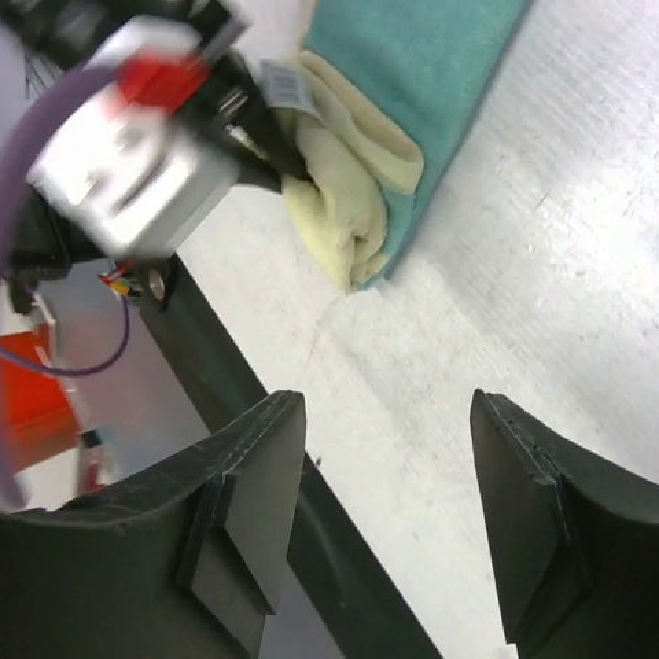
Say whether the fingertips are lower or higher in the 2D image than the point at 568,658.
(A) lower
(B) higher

B

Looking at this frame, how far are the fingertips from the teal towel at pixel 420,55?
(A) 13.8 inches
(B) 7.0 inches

B

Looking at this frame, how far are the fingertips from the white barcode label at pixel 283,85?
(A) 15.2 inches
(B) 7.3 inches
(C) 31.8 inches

B

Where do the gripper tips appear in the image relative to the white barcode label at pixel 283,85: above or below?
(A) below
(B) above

A

